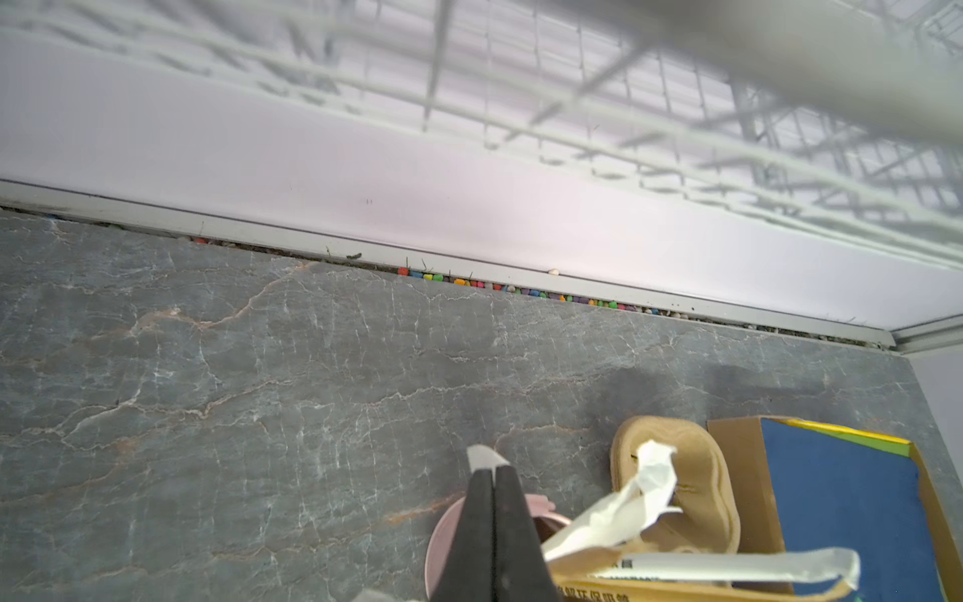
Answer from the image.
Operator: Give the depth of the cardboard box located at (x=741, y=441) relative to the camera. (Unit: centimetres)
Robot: 32 cm
